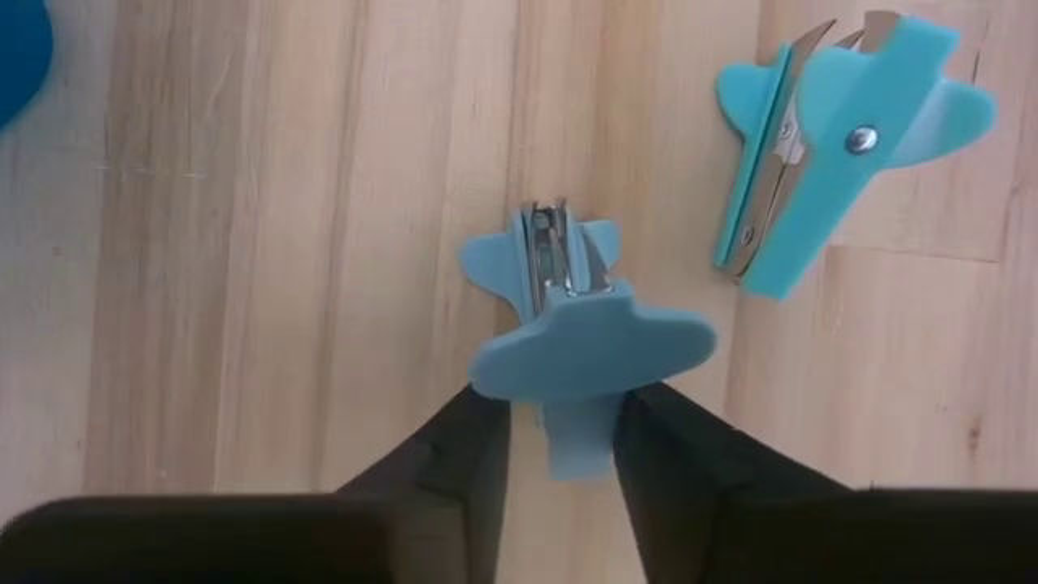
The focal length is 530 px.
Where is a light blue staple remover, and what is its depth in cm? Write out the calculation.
Pixel: (566, 331)
Edges: (492, 399), (620, 279)
Apparent size = sqrt((620 - 492)**2 + (399 - 279)**2) = 175 px
Physical size ~ 2.6 cm
Distance = focal length * physical size / apparent size = 530 * 2.6 / 175 = 7.9 cm
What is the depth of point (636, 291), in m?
0.12
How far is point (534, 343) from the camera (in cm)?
7.6
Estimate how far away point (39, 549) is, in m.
0.04
